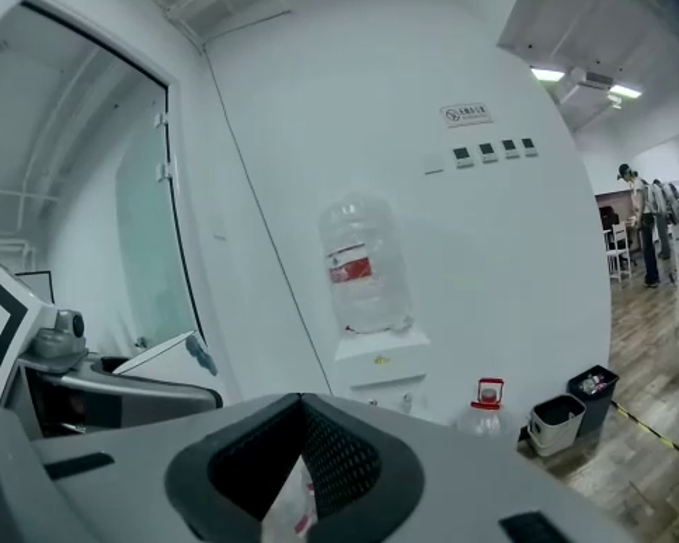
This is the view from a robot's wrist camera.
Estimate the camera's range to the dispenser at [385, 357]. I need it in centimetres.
59.9 cm

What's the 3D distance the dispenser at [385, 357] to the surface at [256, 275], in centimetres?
63.9 cm

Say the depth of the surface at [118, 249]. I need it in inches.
35.2 in

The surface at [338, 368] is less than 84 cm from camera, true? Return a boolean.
true

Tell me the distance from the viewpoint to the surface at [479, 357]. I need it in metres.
0.821 m

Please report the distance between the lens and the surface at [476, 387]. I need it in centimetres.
81.6 cm

